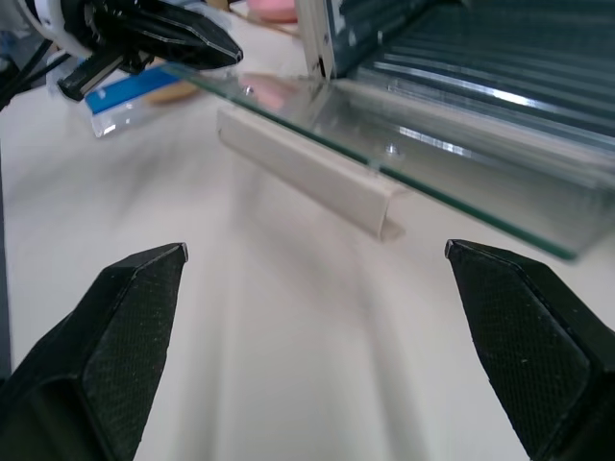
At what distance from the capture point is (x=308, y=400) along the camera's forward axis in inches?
6.91

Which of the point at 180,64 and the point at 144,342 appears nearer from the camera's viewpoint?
the point at 144,342

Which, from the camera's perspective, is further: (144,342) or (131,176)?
(131,176)

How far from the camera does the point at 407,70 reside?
301 mm

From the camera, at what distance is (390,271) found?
0.703 ft

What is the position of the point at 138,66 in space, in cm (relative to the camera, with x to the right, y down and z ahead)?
(-10.7, -10.6, 24.6)

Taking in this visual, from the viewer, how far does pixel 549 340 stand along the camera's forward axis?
6.3 centimetres

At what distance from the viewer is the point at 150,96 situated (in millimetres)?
407

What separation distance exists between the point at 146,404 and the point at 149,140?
14.33 inches

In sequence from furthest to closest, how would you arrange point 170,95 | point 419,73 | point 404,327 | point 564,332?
point 170,95, point 419,73, point 404,327, point 564,332

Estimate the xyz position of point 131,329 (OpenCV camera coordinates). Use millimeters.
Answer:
(-32, 19, 70)

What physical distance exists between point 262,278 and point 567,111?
20.8 cm

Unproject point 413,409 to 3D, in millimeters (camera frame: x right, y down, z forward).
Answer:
(48, 77, 161)

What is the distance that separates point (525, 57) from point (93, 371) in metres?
0.326

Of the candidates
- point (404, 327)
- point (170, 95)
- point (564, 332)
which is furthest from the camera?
point (170, 95)

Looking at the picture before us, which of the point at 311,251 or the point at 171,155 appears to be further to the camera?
the point at 171,155

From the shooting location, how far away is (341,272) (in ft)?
0.733

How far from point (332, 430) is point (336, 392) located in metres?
0.017

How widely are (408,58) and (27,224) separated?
0.357 m

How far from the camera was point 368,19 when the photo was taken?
318 millimetres

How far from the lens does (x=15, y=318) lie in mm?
251

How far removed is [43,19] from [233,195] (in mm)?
160

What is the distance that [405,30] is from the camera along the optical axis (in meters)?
0.346
